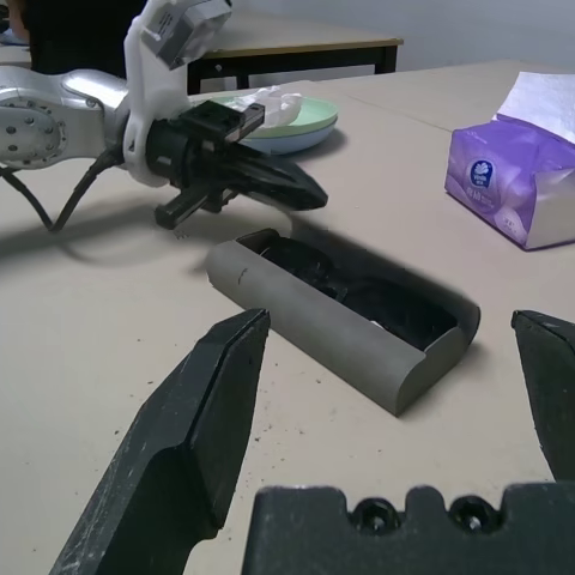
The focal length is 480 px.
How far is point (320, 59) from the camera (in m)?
1.33
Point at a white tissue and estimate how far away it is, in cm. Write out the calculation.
Location: (282, 107)
Opposite edges: (261, 88), (269, 127)
Size in pixels = √((269 − 261)² + (127 − 88)²) = 40 px
True size ≈ 3.8 cm
Depth = focal length × true size ÷ size in pixels = 480 × 3.8 ÷ 40 = 45.6 cm
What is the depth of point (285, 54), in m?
1.26
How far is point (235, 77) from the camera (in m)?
1.27
